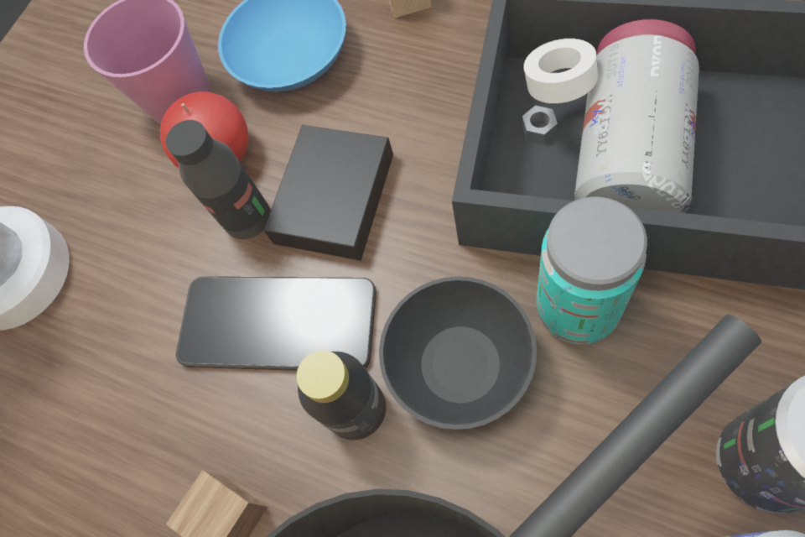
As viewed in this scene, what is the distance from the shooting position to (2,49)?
71.6 cm

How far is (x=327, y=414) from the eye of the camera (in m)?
0.433

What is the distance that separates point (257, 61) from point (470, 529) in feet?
1.510

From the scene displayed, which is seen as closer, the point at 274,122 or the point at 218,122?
the point at 218,122

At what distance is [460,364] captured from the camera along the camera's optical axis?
511mm

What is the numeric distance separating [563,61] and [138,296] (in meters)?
0.399

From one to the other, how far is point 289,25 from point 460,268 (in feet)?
1.008

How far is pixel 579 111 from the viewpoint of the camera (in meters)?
0.583

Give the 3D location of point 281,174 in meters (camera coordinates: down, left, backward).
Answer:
(-0.084, 0.108, -0.605)

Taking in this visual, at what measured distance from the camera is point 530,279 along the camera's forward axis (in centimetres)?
53.3

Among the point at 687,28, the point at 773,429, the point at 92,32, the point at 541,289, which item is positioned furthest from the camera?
the point at 92,32

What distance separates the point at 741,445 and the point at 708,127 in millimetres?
272

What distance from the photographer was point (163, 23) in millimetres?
610

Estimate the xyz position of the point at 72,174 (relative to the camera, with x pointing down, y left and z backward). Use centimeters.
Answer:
(-8.8, 30.9, -63.8)

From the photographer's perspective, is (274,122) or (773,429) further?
(274,122)

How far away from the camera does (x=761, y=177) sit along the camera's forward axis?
0.535m

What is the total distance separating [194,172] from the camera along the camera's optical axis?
19.45 inches
